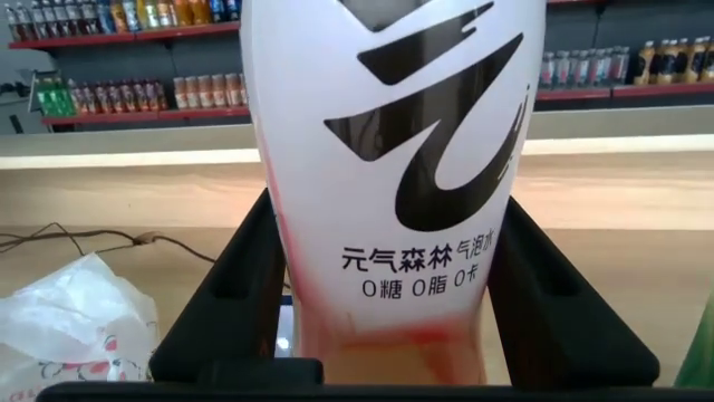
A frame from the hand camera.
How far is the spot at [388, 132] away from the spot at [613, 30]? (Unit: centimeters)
208.1 centimeters
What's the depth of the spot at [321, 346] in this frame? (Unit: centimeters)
9.8 centimeters
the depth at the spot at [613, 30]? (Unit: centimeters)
162.1 centimeters
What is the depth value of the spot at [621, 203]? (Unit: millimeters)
464 millimeters
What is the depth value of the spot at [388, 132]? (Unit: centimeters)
6.6 centimeters
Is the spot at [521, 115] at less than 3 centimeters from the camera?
No
